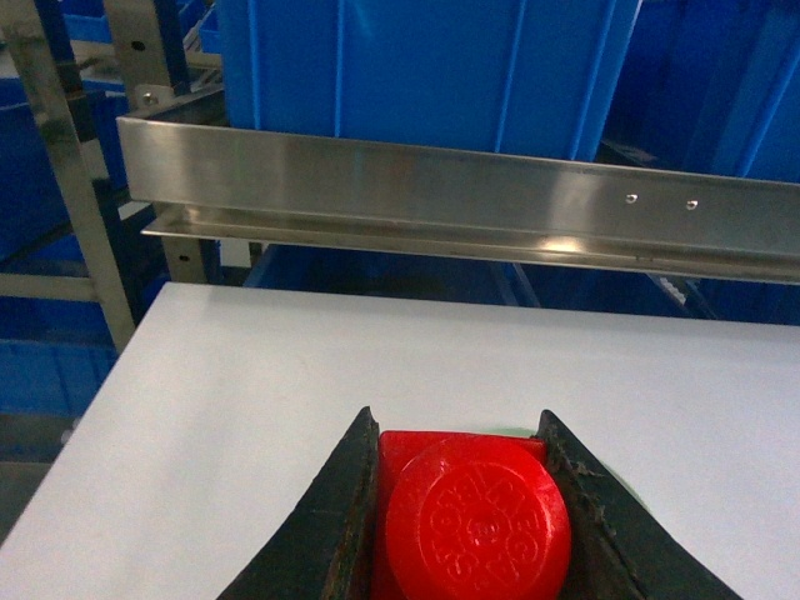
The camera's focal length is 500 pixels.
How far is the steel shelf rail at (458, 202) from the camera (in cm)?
44.4
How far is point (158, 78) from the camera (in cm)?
48.5
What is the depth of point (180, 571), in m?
0.30
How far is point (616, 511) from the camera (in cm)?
6.8
